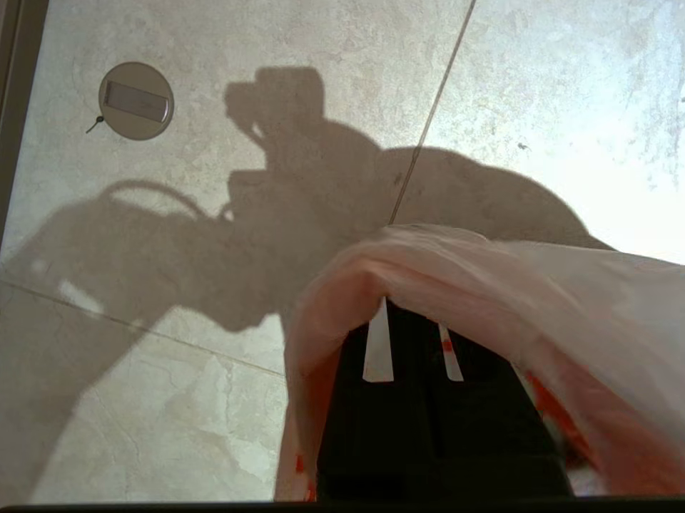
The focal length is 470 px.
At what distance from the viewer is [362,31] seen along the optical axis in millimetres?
362

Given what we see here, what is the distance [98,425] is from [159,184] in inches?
9.22

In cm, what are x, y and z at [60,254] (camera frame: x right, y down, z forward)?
(-24.4, -0.2, 40.6)

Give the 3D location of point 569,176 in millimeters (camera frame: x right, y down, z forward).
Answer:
(183, -65, 368)

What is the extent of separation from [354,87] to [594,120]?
0.629ft

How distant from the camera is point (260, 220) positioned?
0.39 metres

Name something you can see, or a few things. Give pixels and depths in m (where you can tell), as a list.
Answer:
- round floor plate (135,100): 0.380 m
- pink band (474,278)

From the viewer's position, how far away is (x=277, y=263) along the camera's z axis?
0.40 meters

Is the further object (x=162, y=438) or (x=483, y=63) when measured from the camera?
(x=162, y=438)

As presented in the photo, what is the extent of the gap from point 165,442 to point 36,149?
0.28 meters

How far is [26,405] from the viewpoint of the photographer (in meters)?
0.43

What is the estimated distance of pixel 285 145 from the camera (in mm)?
379

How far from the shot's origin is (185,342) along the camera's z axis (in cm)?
41.3

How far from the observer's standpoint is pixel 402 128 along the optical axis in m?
0.37

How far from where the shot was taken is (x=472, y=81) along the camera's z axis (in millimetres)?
361

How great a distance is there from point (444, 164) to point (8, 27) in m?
0.34

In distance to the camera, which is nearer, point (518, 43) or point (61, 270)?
point (518, 43)
